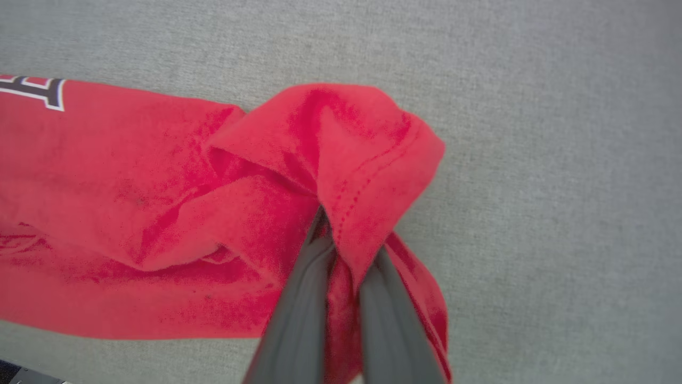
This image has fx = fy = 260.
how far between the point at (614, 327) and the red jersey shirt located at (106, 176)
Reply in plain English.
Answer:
Estimated: 30.2 cm.
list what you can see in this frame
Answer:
A red fabric garment with dark white-edged lettering, two dark gripper fingers, a grey surface, and a bit of something dark in the bottom left corner.
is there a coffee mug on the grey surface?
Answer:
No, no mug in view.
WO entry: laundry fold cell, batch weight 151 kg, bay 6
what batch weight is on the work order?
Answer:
The batch weight is 151 kg.
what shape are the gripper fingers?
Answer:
They're long and narrow, tapering toward the tips.
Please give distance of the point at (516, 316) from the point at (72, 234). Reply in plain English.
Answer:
I'd say 24.9 cm.
